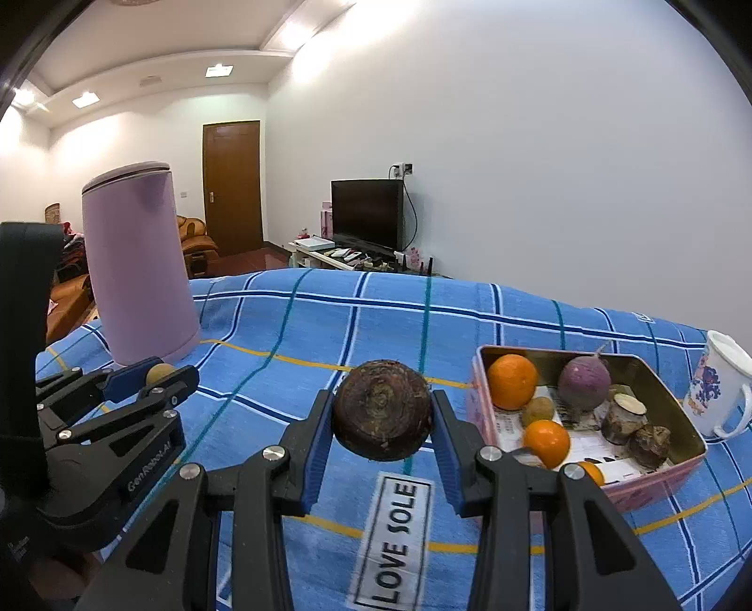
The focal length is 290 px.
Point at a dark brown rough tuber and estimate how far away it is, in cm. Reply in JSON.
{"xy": [382, 416], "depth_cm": 10.2}
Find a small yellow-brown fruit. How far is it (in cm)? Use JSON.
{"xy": [539, 410], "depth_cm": 19.5}
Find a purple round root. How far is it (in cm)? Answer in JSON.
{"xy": [584, 381], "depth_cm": 19.6}
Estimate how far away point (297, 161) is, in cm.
276.8
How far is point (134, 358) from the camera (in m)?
0.237
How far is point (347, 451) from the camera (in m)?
0.188
